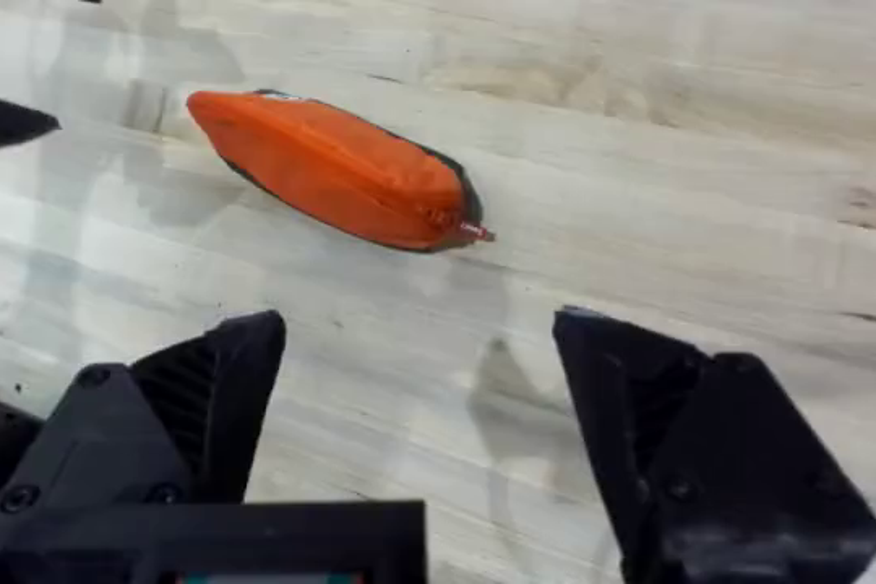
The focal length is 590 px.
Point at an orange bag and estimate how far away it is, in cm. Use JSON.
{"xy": [382, 187], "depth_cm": 40.0}
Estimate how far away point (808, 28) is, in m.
0.42
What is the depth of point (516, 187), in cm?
46.3
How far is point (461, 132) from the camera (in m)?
0.48
